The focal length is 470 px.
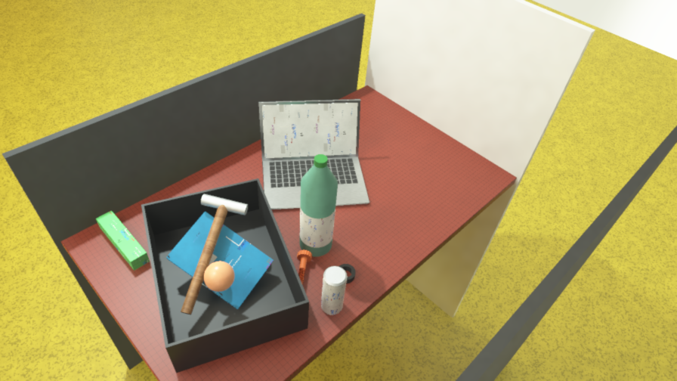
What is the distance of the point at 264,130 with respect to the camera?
143.0cm

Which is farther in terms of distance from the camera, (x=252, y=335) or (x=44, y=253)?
(x=44, y=253)

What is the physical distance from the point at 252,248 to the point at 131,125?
18.68 inches

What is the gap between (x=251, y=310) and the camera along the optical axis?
3.687 feet

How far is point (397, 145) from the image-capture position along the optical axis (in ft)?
5.219

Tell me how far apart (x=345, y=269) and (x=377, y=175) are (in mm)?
376

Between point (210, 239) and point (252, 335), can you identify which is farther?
point (210, 239)

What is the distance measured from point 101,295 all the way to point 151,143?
0.440 m

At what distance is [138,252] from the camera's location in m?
1.173

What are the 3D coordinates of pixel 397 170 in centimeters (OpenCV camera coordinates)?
(19.0, -6.4, 150.5)

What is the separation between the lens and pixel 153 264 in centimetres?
105.6

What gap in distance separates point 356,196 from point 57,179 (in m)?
0.793

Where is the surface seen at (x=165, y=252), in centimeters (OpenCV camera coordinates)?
(-45.0, 16.0, 122.1)

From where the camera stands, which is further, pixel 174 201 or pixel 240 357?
pixel 174 201

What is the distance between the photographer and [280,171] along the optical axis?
4.736 feet

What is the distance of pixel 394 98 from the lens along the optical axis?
176.0 cm

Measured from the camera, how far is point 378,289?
1192mm
